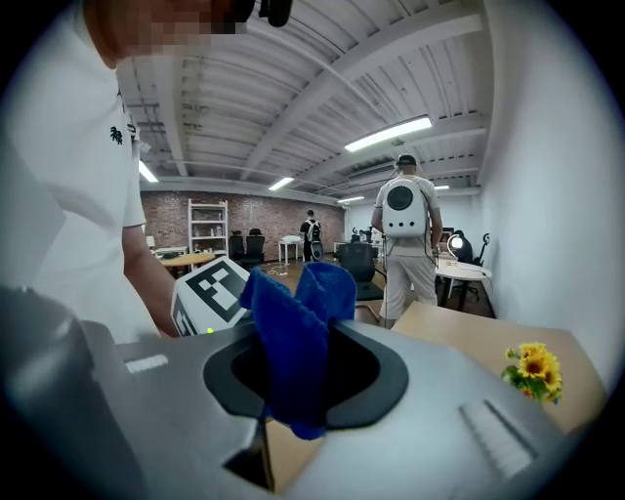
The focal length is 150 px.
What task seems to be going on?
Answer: A blue cloth seems to be being handled with the gripper.
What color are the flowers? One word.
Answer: Yellow
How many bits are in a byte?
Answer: Eight bits
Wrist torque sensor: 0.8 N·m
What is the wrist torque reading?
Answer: 0.8 N·m
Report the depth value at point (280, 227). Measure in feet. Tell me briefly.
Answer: Roughly 16.6 ft.
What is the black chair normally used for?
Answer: It is used for sitting on.
